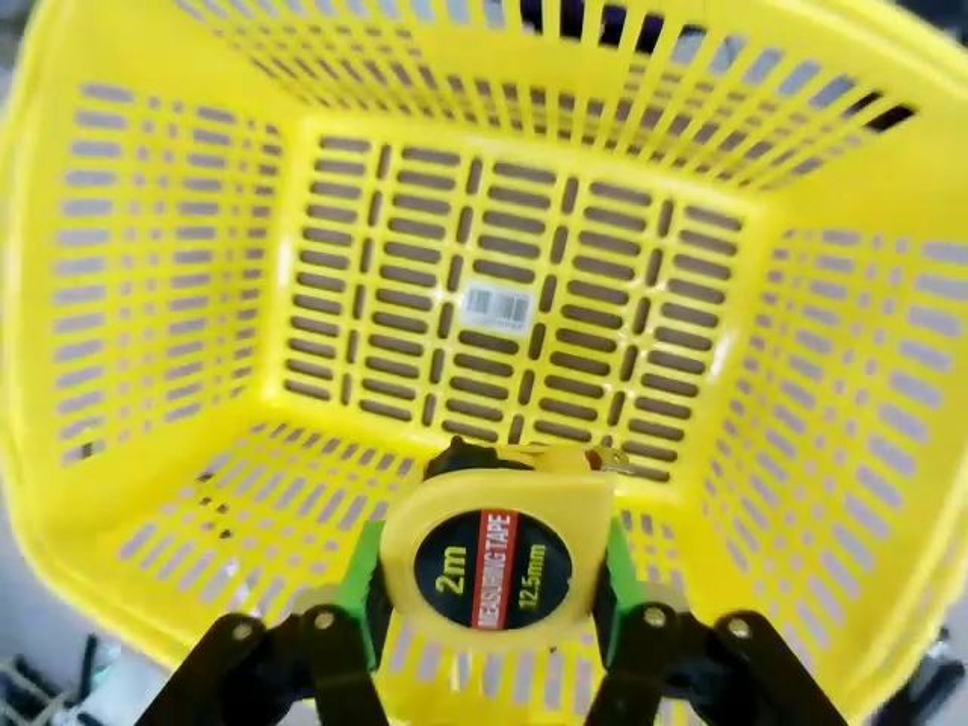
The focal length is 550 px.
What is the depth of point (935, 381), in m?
0.136
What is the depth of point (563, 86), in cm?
19.2
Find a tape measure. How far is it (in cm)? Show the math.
Position in the image: (487, 563)
Endpoints: (381, 536), (603, 553)
Size in pixels = sqrt((603 - 381)**2 + (553 - 536)**2) = 223 px
Real size ~ 4.9 cm
Depth = focal length * real size / size in pixels = 550 * 4.9 / 223 = 12.1 cm
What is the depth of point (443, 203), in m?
0.296
